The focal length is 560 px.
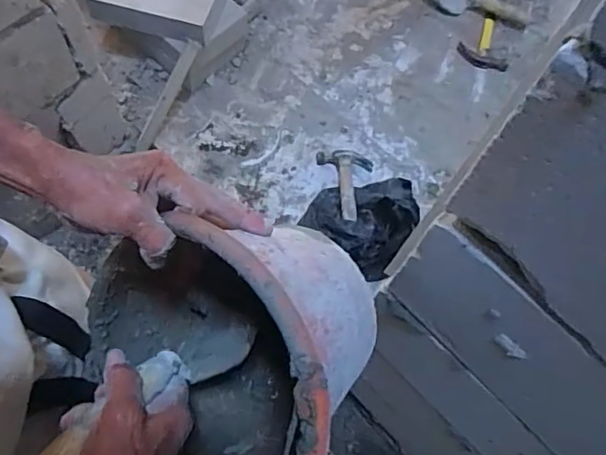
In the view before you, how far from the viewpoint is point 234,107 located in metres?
1.460

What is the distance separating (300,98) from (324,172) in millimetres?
236

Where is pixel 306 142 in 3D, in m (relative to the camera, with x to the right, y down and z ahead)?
(0.005, -0.218, 1.433)

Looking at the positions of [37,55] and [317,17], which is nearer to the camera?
[37,55]

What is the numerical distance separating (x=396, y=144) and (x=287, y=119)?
0.942 ft

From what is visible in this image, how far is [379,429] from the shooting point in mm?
1221

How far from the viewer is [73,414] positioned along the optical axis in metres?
0.385

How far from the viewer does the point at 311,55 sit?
1550 mm

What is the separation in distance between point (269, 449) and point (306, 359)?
178 millimetres

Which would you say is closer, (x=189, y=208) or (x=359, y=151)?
(x=189, y=208)

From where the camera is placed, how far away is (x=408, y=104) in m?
1.508

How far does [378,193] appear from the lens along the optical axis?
4.361ft

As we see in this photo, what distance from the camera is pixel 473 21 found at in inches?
63.42

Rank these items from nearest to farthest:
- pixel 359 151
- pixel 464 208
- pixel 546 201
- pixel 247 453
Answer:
pixel 546 201 < pixel 464 208 < pixel 247 453 < pixel 359 151

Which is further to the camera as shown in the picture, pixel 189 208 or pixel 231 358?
pixel 231 358

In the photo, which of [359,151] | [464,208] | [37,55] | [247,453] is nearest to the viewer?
[464,208]

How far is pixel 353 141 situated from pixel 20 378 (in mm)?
1231

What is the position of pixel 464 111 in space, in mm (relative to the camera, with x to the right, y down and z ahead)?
(407, -300, 1497)

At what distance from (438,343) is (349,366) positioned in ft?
0.756

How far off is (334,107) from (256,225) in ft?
3.659

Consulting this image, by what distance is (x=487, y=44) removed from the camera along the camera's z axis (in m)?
1.584

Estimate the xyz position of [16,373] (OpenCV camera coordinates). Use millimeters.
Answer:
(-168, 86, 309)

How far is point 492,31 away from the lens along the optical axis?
1588 mm
